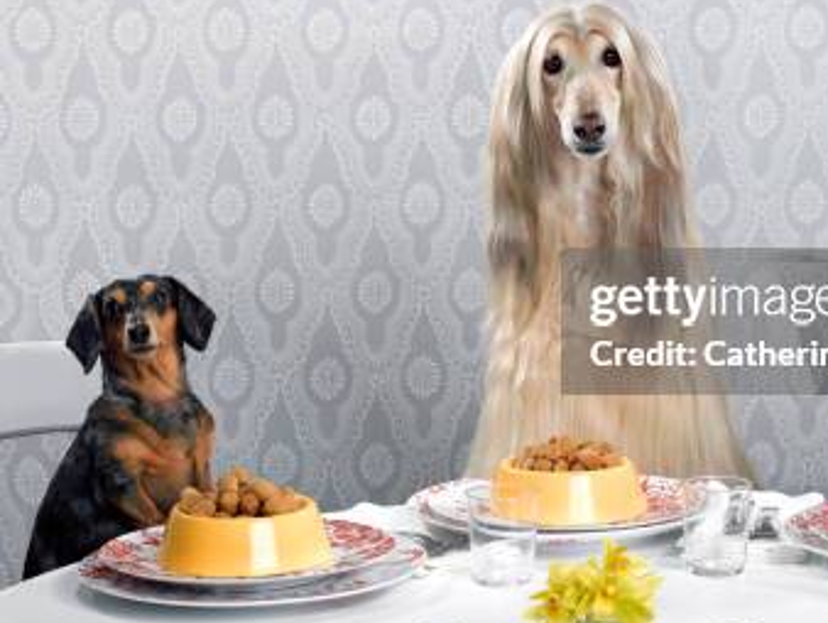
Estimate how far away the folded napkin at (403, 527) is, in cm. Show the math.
Endpoints: (360, 502), (459, 551)
Actual size ≈ 12.4 cm
Apparent size = √((459 − 360)² + (551 − 502)²) = 110 px
Focal length ≈ 1700 px
Distance from the camera = focal length × actual size ÷ apparent size = 1700 × 12.4 ÷ 110 = 191.6 cm
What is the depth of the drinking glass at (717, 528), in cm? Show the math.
Endpoints: (717, 480), (717, 578)
Actual size ≈ 9.7 cm
Apparent size = 578 − 480 = 98 px
Distance from the camera = focal length × actual size ÷ apparent size = 1700 × 9.7 ÷ 98 = 168.3 cm
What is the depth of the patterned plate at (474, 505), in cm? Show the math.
Endpoints: (414, 509), (685, 505)
Actual size ≈ 29.5 cm
Apparent size = √((685 − 414)² + (509 − 505)²) = 271 px
Distance from the camera = focal length × actual size ÷ apparent size = 1700 × 29.5 ÷ 271 = 185.1 cm
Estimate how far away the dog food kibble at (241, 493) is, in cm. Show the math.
Endpoints: (178, 501), (308, 501)
Actual size ≈ 12.1 cm
Apparent size = 308 − 178 = 130 px
Distance from the camera = focal length × actual size ÷ apparent size = 1700 × 12.1 ÷ 130 = 158.2 cm
